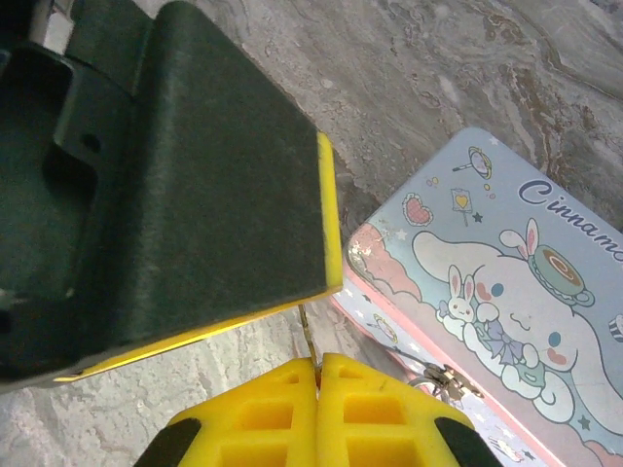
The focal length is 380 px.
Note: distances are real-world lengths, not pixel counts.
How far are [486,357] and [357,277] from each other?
0.230ft

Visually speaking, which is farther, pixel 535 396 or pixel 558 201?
pixel 558 201

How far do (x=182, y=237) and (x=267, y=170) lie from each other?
22 millimetres

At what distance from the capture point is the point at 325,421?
63 millimetres

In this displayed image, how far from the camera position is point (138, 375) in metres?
0.222

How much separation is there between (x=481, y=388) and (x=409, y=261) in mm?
66

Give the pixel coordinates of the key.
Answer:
(306, 333)

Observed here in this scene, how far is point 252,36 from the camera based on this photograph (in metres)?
0.347

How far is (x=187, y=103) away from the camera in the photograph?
56mm

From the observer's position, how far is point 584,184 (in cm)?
32.4

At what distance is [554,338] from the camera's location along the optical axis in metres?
0.185

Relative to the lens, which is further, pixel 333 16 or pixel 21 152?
pixel 333 16

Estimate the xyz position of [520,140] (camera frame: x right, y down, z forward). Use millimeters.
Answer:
(185, -83, 335)

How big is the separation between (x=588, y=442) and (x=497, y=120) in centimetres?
26.7

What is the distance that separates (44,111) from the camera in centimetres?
5.2

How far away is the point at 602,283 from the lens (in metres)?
0.199

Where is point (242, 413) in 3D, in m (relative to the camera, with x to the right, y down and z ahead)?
(-0.013, 0.034, 0.071)

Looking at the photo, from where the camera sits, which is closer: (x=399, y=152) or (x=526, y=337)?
(x=526, y=337)
